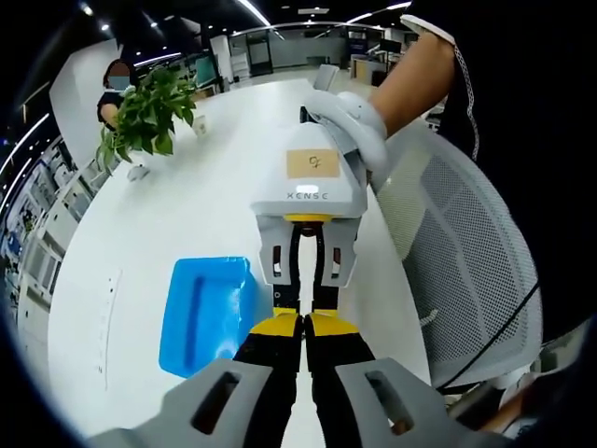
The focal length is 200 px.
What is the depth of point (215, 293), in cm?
26.7
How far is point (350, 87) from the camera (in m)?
3.658
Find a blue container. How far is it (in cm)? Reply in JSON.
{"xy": [210, 307], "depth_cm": 25.3}
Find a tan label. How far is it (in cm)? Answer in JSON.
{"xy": [303, 162], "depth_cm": 8.8}
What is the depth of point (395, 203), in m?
0.378
